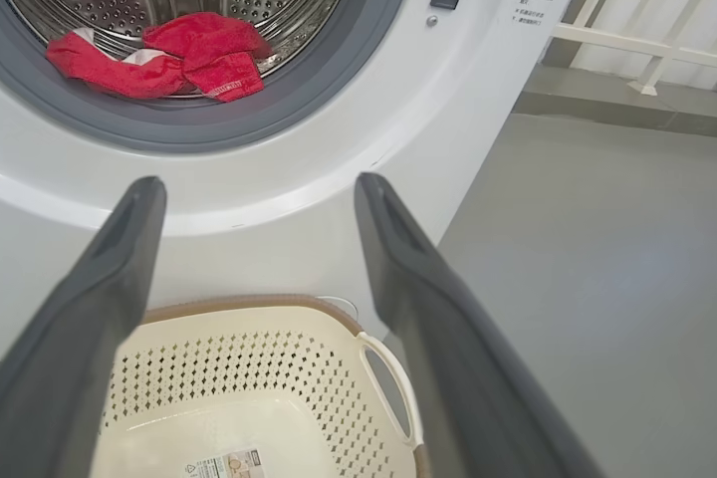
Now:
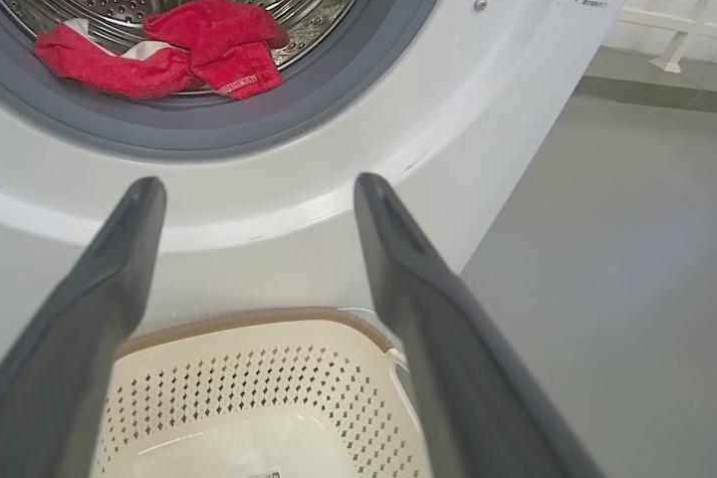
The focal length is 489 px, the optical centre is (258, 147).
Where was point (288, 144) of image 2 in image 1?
[267, 141]
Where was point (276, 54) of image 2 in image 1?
[260, 63]
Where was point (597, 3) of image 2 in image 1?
[531, 21]
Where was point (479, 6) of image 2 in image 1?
[431, 22]
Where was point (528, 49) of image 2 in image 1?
[474, 60]
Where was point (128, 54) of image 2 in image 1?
[128, 59]
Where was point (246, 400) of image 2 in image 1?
[228, 384]
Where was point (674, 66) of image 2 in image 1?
[650, 89]
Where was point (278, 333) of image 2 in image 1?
[258, 318]
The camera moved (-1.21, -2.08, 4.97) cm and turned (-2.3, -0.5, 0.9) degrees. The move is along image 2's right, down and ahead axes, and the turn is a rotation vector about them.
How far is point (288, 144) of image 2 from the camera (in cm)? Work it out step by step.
Match in image 1: (267, 141)
Lens distortion: small
With the camera's turn undone = (267, 141) rotated by (2.3, 0.5, -0.9) degrees = (271, 121)
Shift in y = 121 - 144 = -23 px
Pixels from centre = 121 - 147 = -26 px
Depth = (focal length · move down - pixels from centre · move ahead) / shift = (489 · (-2.08) - (-26) · 4.97) / (-23) = (-1017.12 - (-129.22)) / (-23) = -887.9 / (-23) = 38.6 cm
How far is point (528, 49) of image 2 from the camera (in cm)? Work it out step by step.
Match in image 1: (474, 60)
Lens distortion: small
With the camera's turn undone = (474, 60) rotated by (2.3, 0.5, -0.9) degrees = (479, 36)
Shift in x = 479 - 528 = -49 px
Pixels from centre = 479 - 258 = 221 px
Depth = (focal length · move right - pixels from centre · move ahead) / shift = (489 · (-1.21) - 221 · 4.97) / (-49) = (-591.69 - 1098.37) / (-49) = -1690.06 / (-49) = 34.5 cm
